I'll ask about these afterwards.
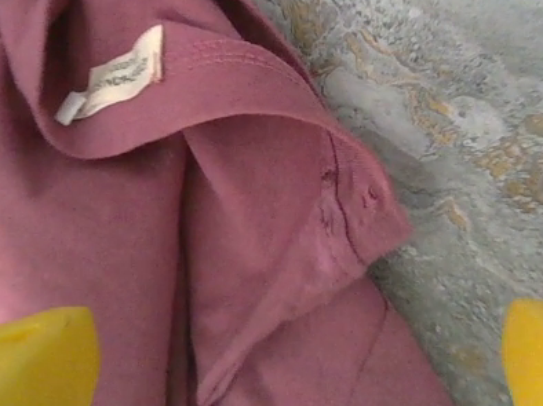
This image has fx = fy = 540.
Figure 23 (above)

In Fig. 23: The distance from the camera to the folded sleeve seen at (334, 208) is 0.13 metres.
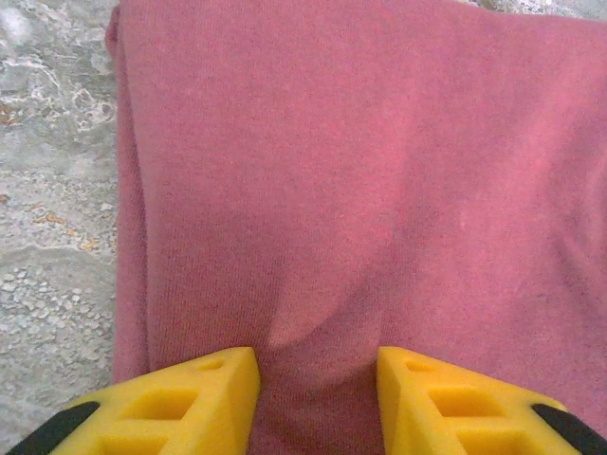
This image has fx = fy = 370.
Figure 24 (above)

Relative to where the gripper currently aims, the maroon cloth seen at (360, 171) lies 0.01 metres right and 0.04 metres up.
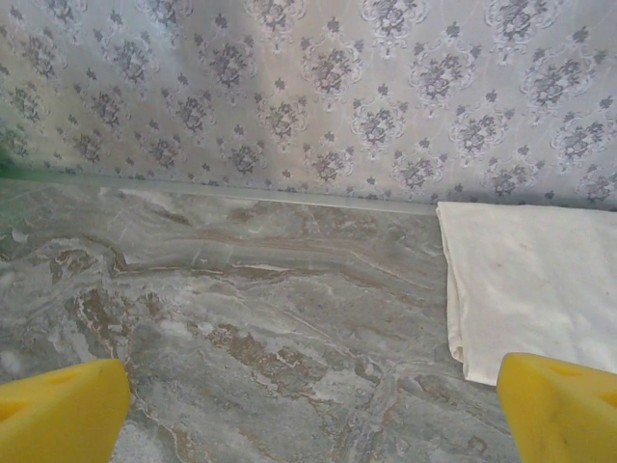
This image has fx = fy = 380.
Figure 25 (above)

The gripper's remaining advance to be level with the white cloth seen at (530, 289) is 0.25 metres.
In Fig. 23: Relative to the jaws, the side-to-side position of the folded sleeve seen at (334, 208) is 0.01 metres right.
